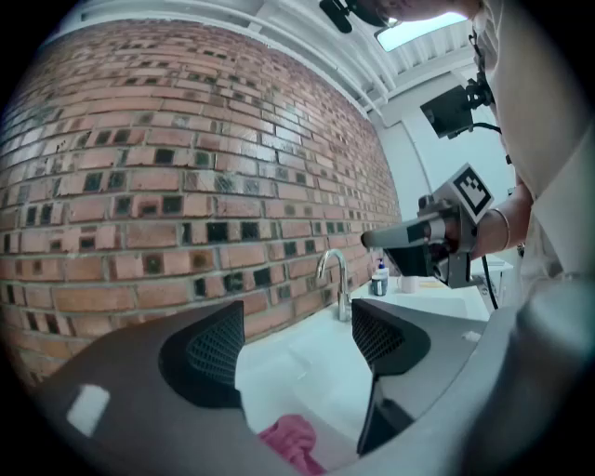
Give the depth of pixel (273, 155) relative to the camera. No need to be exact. About 41 cm
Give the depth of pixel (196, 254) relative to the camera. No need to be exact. About 26 cm
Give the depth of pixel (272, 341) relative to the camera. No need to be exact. About 32 cm
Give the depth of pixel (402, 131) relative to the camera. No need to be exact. About 114 cm
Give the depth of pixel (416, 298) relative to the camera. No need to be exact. About 47 cm
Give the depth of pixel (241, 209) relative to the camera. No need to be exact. About 33 cm
